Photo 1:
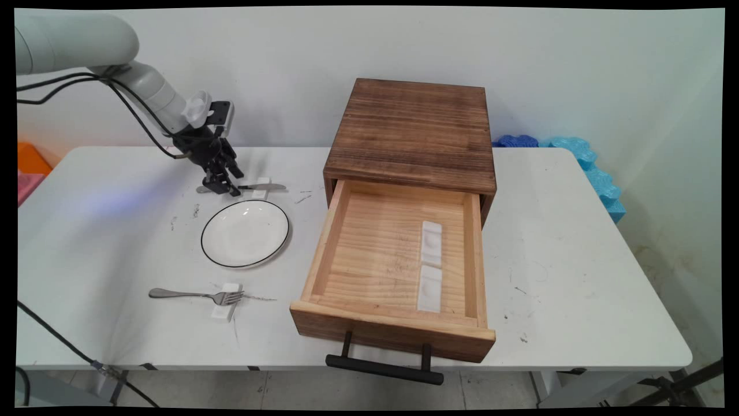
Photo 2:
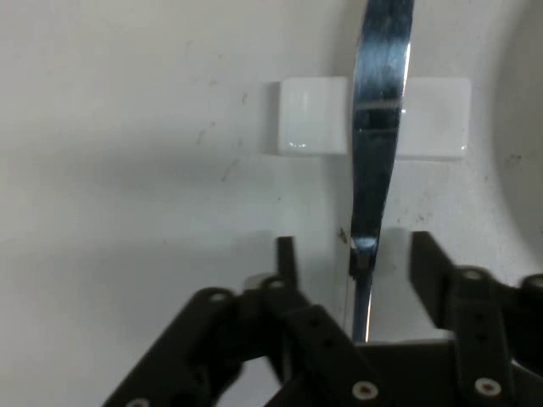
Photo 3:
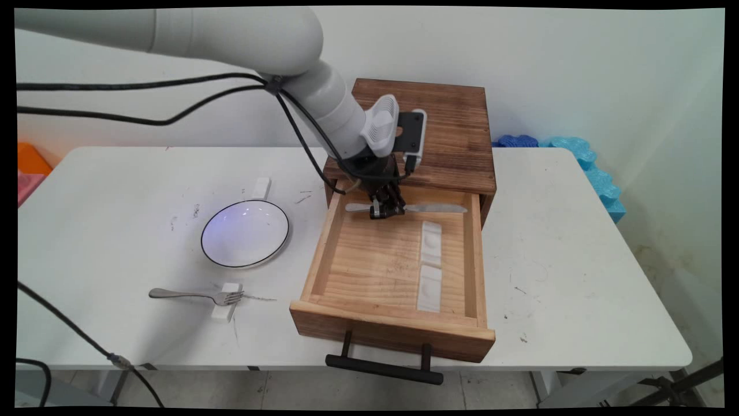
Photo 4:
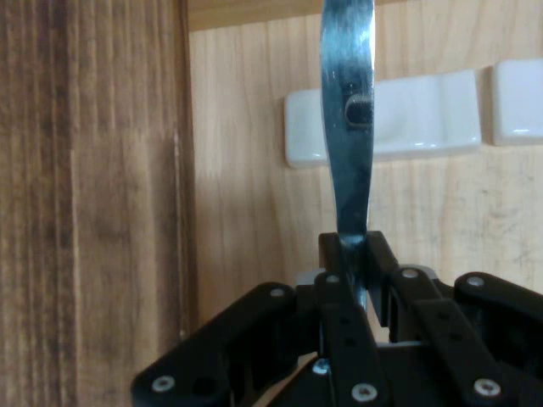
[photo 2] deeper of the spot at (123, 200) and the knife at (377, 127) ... The spot at (123, 200).
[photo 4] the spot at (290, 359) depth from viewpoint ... 6 inches.
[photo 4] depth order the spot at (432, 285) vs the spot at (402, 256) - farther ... The spot at (402, 256).
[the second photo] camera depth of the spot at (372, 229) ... 8 inches.
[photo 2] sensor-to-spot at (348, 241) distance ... 9 inches.
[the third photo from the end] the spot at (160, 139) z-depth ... 9 inches.
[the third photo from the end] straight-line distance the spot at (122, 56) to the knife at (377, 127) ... 5 inches.
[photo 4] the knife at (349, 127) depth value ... 7 inches.
